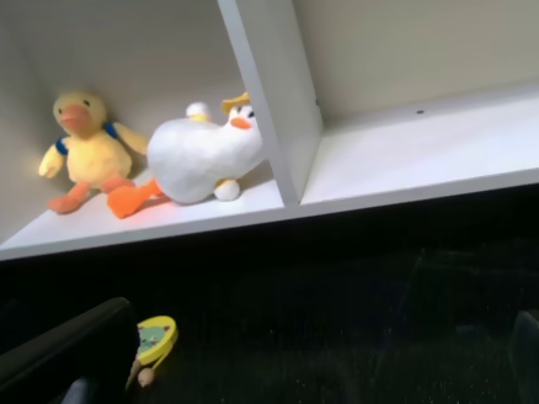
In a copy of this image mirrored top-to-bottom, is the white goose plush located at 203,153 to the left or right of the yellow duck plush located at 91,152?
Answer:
right
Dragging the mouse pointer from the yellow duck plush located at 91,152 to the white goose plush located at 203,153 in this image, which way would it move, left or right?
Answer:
right
